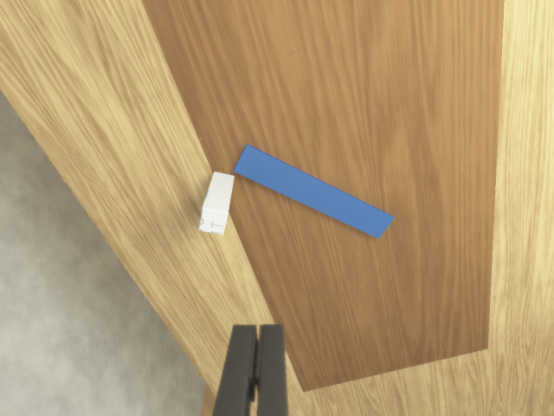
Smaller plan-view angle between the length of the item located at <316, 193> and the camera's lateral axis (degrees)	28 degrees
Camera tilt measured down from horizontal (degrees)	62 degrees
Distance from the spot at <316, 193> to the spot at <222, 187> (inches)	3.8 inches
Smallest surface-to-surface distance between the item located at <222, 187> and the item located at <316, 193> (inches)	0.2 inches
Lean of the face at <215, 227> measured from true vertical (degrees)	90 degrees
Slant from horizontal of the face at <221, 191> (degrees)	90 degrees
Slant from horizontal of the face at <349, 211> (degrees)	0 degrees
